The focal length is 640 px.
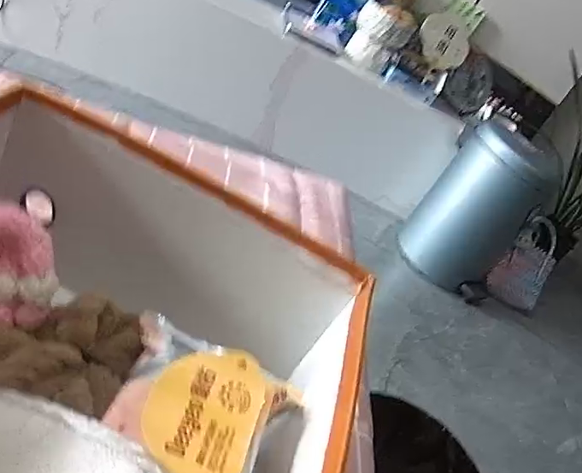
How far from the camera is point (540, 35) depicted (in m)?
1.685

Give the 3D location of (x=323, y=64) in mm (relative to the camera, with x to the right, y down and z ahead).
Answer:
(82, -419, 1516)

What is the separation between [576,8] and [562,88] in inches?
10.04

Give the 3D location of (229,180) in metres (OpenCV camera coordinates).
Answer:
(-0.054, -0.051, 0.576)

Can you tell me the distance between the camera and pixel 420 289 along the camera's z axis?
1548 millimetres

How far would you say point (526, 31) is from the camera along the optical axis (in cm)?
168.2

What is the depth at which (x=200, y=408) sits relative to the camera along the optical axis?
10.19 inches

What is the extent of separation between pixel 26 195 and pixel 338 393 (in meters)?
0.207

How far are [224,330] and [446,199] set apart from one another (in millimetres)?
1251

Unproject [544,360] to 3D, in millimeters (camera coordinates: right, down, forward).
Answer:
(687, 305, 1609)

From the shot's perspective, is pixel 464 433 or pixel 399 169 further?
pixel 399 169

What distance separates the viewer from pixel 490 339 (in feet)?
5.048

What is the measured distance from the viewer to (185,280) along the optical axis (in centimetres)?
34.9

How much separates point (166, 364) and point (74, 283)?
0.110 meters

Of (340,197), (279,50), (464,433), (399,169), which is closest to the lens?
(340,197)

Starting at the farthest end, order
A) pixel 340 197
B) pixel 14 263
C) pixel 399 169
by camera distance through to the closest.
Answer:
pixel 399 169
pixel 340 197
pixel 14 263

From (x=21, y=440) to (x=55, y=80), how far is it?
143.3cm

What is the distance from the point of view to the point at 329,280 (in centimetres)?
33.3

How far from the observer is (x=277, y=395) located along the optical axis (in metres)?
0.285

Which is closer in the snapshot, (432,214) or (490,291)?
(432,214)

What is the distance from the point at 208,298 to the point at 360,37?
4.555 ft

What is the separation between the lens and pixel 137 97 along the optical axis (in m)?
1.558

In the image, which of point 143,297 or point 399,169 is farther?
point 399,169
